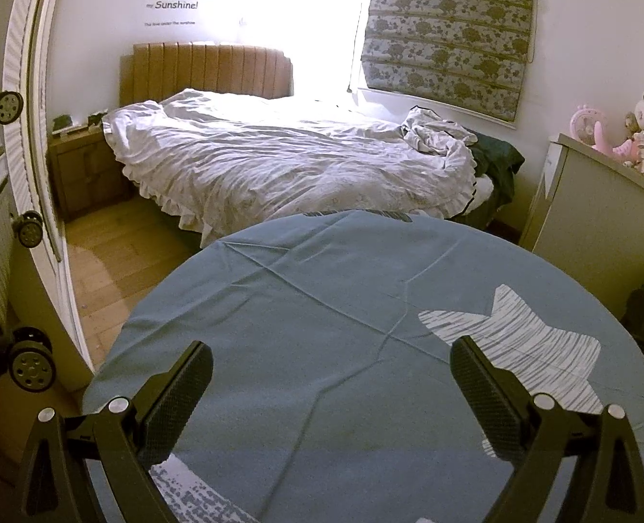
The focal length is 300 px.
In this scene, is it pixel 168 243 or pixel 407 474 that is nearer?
pixel 407 474

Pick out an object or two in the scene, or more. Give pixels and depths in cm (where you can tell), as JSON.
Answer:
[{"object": "blue cloth", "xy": [319, 323], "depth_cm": 23.0}, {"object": "rumpled white duvet", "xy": [280, 159]}]

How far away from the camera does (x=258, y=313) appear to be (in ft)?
0.75

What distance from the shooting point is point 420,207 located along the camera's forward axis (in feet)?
2.40

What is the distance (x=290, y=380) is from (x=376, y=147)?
140.0cm

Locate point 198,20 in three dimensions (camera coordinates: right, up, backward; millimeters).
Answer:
(-993, 1880, -1601)

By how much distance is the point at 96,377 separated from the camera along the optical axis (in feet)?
0.50

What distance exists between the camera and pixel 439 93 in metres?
1.67

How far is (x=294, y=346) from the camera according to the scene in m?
0.21

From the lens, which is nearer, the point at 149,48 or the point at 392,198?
the point at 392,198

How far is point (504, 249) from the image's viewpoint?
36.8 centimetres

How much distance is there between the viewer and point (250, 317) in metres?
0.22

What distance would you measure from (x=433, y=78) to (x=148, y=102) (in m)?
1.95

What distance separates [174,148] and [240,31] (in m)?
1.72

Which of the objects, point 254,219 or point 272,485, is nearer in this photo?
point 272,485

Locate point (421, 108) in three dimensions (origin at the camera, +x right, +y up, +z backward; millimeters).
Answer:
(613, 956, -1609)

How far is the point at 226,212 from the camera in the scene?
30.13 inches

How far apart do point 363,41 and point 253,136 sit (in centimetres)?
140.8
